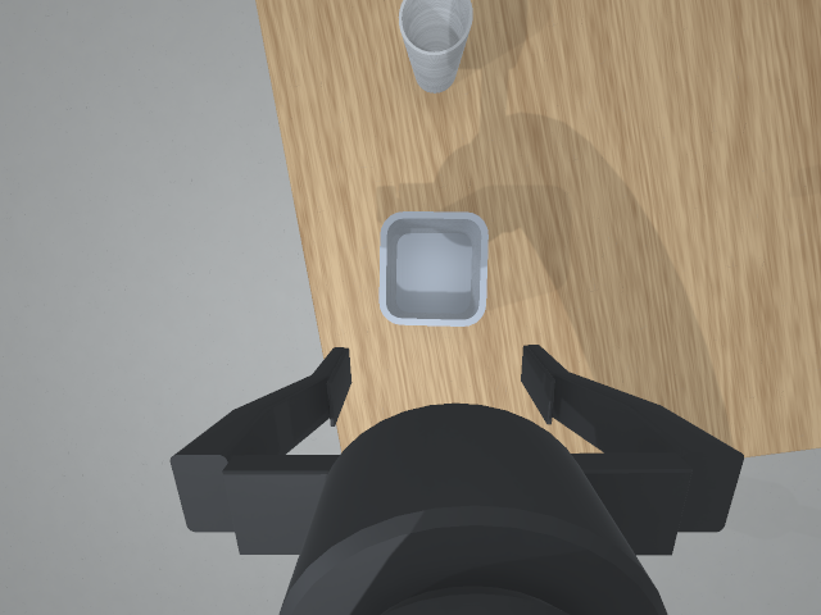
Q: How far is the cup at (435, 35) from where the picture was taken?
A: It's roughly 38.7cm from the lens.
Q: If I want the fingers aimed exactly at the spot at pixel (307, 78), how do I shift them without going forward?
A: About 14.6cm to the left and 22.1cm up.
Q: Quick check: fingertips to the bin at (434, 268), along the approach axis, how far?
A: I'd say 28.2cm.
